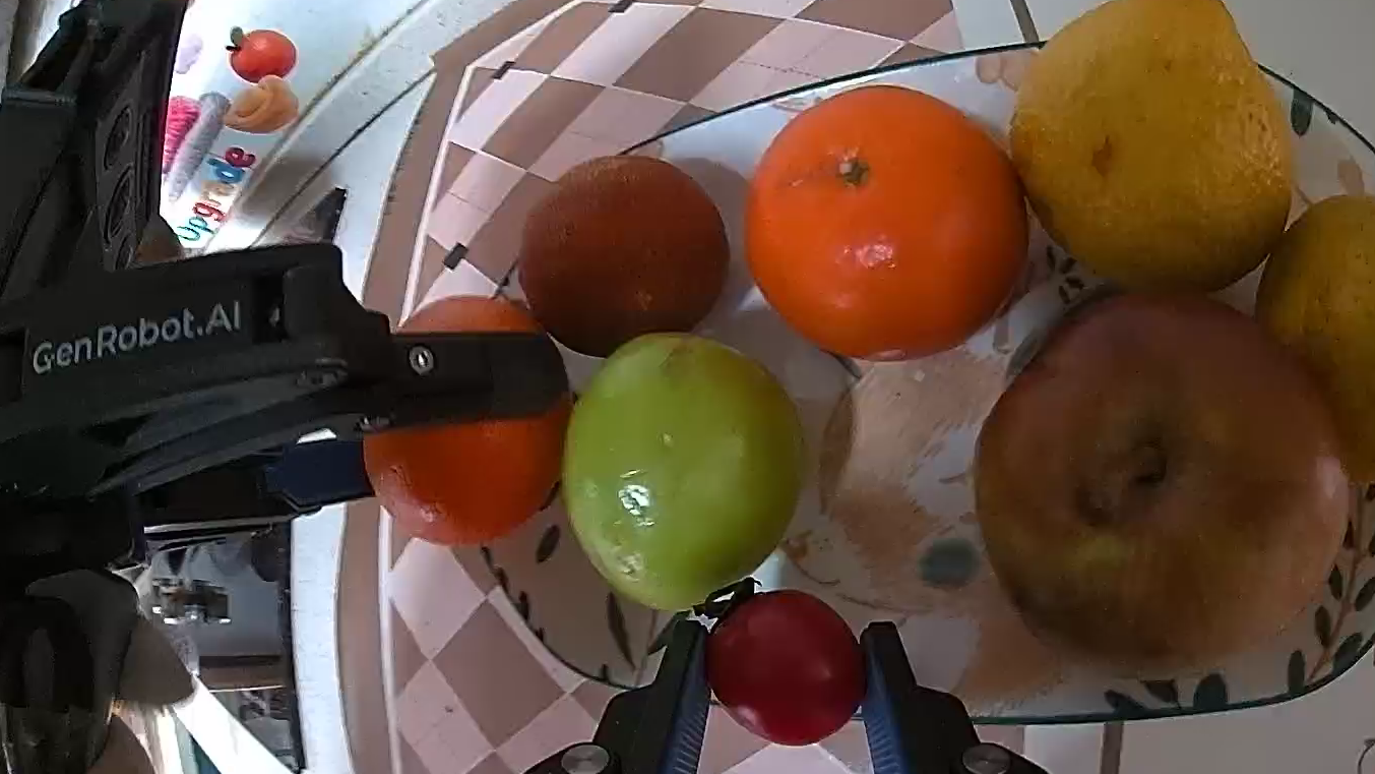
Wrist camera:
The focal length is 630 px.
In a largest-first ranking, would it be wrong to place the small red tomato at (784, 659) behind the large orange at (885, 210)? no
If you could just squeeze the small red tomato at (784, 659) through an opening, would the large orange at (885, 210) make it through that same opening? no
